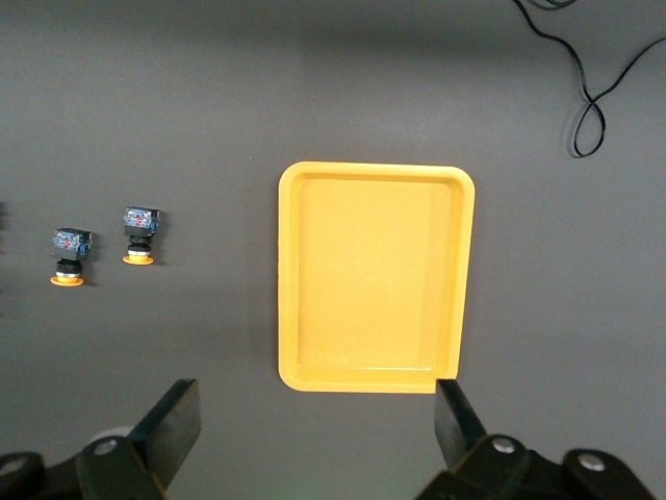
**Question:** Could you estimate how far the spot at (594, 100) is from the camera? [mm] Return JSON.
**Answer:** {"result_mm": 551}

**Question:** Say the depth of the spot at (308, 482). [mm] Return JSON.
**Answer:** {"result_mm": 663}

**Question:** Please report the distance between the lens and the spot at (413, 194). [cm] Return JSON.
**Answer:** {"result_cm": 57.1}

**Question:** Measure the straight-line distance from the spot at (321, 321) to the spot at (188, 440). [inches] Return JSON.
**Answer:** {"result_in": 18.4}

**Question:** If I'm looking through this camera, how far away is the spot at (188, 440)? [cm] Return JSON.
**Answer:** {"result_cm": 14.2}

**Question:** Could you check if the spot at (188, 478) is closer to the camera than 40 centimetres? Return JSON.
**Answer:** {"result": false}

